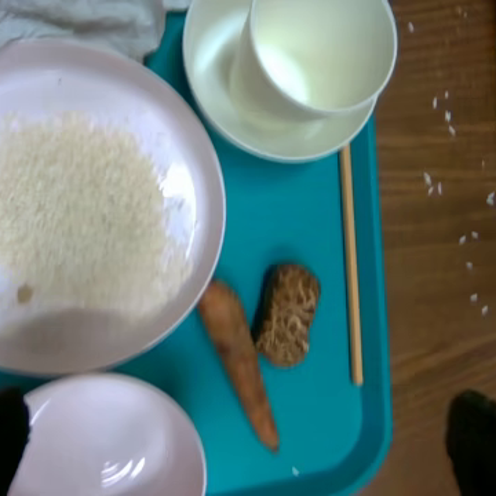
For the white plate @ column 43, row 77 to line up with the gripper, a person would need to move it in this view to the right.
To get to the spot where the white dish @ column 115, row 445 is, the white plate @ column 43, row 77 should go, by the camera's axes, 0.035 m right, 0.218 m down and 0.022 m forward.
